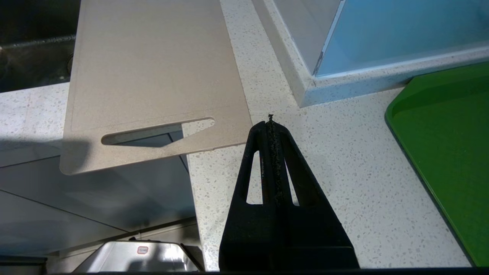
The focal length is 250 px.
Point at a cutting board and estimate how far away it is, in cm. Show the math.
Pixel: (155, 76)
Endpoints: (69, 88), (234, 59)
Size in pixels = √((234 − 69)² + (88 − 59)²) = 168 px
Actual size ≈ 25.9 cm
Depth = focal length × actual size / size in pixels = 250 × 25.9 / 168 = 38.5 cm
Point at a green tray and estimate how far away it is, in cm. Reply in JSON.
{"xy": [437, 114], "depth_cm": 37.3}
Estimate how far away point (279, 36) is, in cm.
38.2
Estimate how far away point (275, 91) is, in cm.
38.4
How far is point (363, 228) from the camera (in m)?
0.293
